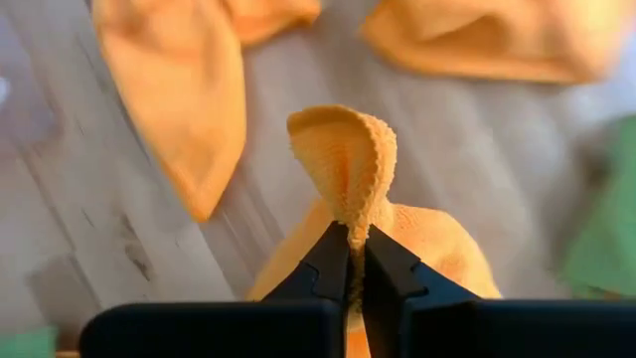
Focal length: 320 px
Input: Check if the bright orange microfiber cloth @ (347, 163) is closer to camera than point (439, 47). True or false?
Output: true
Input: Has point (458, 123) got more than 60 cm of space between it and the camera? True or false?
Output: false
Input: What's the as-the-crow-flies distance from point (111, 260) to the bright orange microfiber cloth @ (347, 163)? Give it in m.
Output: It comes to 0.221 m.
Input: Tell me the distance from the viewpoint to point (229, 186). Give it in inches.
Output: Somewhere near 9.4 in.
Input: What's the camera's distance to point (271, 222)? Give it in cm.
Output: Looks like 23.9 cm.
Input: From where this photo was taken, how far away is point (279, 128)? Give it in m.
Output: It's 0.241 m away.
